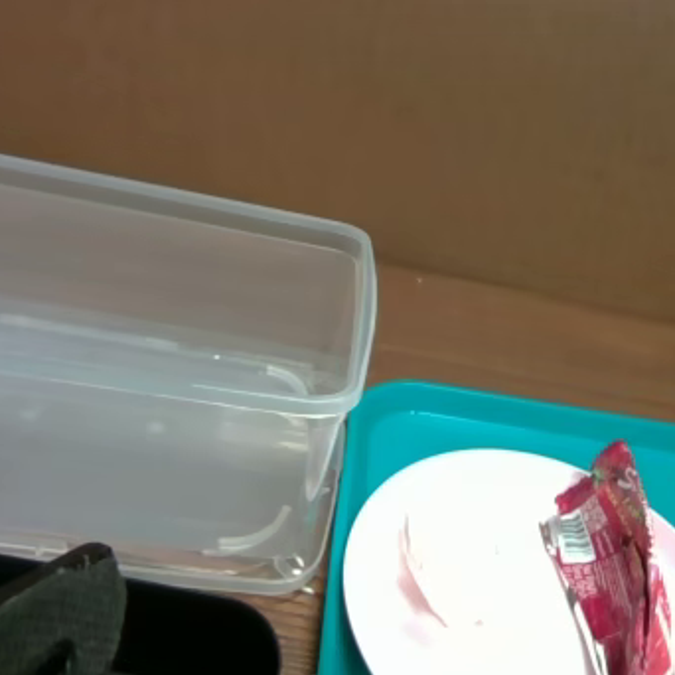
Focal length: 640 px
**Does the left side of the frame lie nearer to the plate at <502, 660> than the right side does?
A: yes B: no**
B

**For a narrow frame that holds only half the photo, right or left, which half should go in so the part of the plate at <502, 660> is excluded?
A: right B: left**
B

